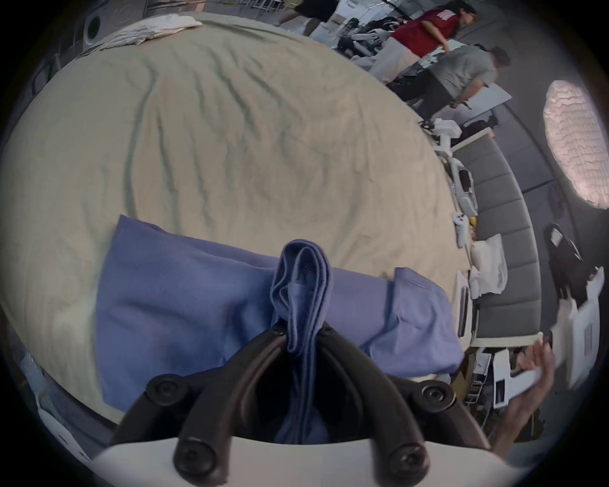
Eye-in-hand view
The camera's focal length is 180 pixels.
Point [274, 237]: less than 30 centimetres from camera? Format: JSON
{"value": true}
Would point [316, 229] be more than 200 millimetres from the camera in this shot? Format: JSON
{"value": false}
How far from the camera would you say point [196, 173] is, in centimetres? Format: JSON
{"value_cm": 12.0}
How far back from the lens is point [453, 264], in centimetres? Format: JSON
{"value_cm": 37.1}
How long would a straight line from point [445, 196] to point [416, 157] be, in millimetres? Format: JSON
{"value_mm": 189}
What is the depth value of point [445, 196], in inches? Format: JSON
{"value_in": 17.7}
